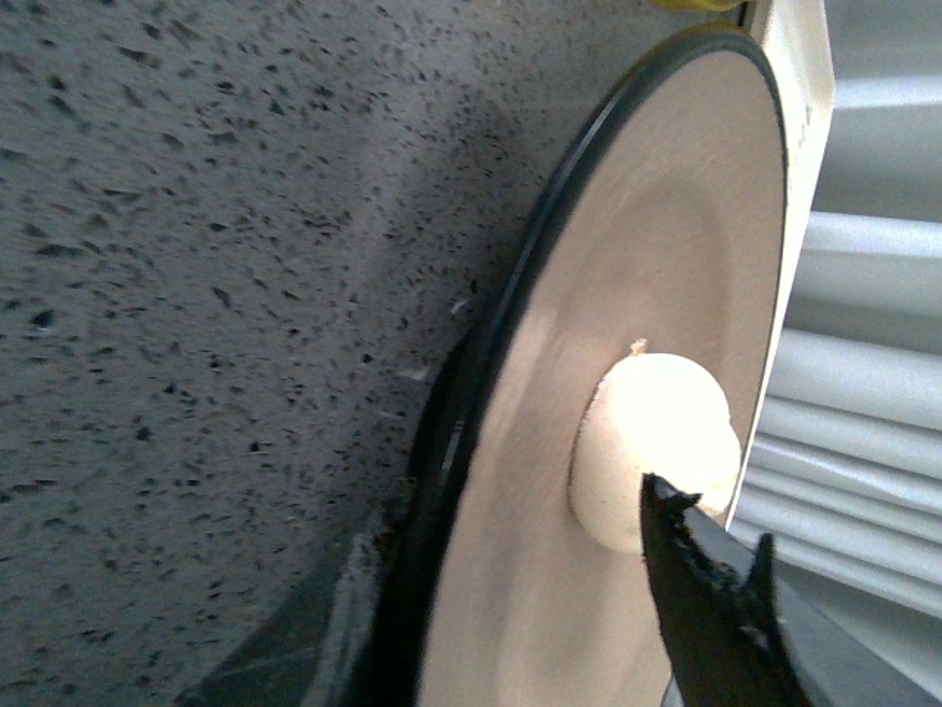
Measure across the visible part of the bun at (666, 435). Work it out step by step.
Actual size ≈ 5.6 cm
Edges: (615, 551), (698, 366)
Apparent size = √((698 − 615)² + (551 − 366)²) = 203 px
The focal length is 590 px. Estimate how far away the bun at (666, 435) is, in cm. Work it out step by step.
Depth = focal length × actual size ÷ apparent size = 590 × 5.6 ÷ 203 = 16.3 cm
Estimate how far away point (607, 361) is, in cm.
16.7
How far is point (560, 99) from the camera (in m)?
0.169
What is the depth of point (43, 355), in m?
0.076
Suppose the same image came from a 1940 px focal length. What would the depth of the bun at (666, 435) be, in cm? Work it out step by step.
Depth = focal length × actual size ÷ apparent size = 1940 × 5.6 ÷ 203 = 53.5 cm
